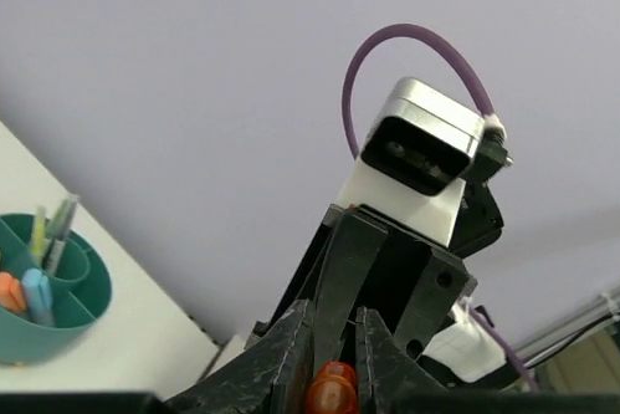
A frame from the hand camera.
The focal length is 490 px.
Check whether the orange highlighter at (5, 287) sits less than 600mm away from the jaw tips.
yes
